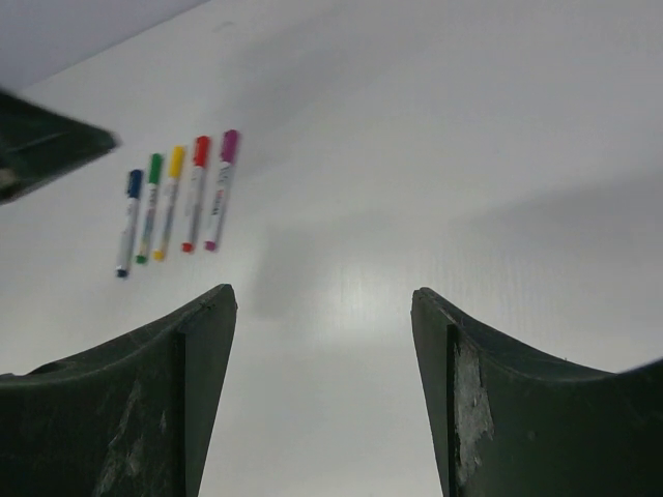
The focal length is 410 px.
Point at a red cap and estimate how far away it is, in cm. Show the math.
Position in the image: (203, 140)
Edge pixels: (198, 166), (204, 135)
Size in pixels = √((204 − 198)² + (166 − 135)²) = 32 px
Actual size ≈ 3.8 cm
Depth = focal length × actual size / size in pixels = 410 × 3.8 / 32 = 48.7 cm
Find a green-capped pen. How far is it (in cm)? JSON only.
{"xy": [155, 163], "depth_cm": 50.0}
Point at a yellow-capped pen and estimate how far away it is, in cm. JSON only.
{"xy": [178, 152], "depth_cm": 48.9}
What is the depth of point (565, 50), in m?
0.329
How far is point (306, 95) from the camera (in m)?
0.435
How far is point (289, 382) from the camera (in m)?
0.336
